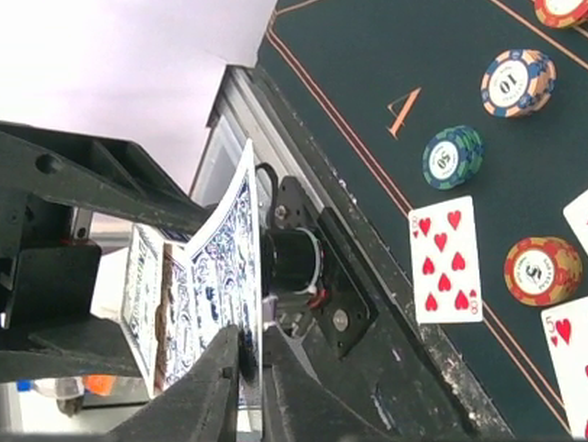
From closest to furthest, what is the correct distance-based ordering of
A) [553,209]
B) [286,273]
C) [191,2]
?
[553,209], [286,273], [191,2]

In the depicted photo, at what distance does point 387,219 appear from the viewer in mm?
484

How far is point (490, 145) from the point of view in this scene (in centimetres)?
39.9

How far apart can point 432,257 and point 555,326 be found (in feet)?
0.362

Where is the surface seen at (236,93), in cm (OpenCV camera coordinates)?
(-7.5, -16.3, 74.3)

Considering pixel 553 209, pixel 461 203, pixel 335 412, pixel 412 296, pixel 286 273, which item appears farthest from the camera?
pixel 286 273

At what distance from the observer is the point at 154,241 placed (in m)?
0.234

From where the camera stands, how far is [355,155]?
0.523 metres

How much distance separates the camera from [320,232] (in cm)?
56.2

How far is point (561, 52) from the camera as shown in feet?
1.174

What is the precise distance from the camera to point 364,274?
20.24 inches

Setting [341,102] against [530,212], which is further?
[341,102]

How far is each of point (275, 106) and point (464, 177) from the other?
0.306 metres

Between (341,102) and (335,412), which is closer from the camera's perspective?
(335,412)

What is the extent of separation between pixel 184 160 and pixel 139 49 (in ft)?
0.628

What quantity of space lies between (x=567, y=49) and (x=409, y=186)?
0.149 meters

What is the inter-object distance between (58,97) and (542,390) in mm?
602

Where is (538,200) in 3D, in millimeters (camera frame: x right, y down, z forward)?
(151, -12, 365)

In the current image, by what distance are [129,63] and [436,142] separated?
0.423 metres

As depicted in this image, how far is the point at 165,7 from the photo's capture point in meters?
0.655

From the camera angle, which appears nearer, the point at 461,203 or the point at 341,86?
the point at 461,203

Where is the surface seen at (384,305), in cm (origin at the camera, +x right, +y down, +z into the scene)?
(7.7, 7.3, 49.0)

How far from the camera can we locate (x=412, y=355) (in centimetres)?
46.0
